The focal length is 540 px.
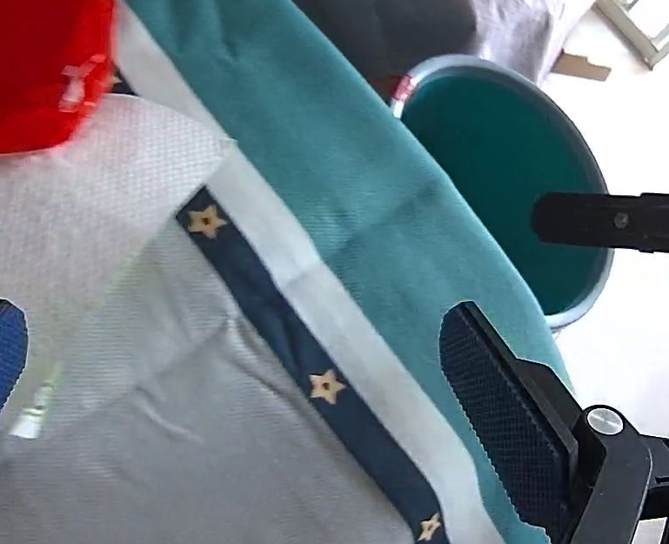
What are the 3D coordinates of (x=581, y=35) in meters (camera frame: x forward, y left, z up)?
(1.409, -0.795, 0.667)

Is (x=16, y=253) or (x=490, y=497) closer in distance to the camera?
(x=16, y=253)

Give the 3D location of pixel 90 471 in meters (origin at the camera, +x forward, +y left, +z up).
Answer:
(0.180, 0.087, -0.080)

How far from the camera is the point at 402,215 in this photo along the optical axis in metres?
0.272

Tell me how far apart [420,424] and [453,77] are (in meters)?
0.300

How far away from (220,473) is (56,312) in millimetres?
100

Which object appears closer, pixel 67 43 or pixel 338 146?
pixel 67 43

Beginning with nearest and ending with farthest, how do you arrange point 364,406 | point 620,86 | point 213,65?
point 364,406 → point 213,65 → point 620,86

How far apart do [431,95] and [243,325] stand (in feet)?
0.977

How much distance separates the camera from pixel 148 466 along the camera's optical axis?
0.622 ft

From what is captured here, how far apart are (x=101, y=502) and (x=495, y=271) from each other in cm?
22.1

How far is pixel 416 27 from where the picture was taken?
1.464 ft

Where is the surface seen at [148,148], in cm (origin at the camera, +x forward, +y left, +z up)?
(17.6, 6.5, 4.3)

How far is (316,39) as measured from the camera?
28.9 centimetres

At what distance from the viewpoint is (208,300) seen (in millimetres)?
218

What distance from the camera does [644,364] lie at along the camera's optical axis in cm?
102.6

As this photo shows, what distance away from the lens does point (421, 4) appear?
16.87 inches

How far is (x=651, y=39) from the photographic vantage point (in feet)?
4.823

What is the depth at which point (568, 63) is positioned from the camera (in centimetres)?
77.4

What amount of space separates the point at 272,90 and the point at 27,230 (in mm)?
161

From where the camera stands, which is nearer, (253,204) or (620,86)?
(253,204)

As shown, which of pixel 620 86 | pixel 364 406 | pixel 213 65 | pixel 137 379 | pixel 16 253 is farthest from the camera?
pixel 620 86

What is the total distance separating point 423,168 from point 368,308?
8.8cm
